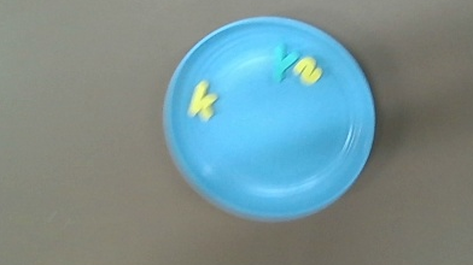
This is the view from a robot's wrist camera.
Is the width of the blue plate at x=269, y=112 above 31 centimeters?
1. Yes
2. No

2

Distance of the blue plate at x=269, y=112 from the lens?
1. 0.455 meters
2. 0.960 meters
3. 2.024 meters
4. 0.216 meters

1

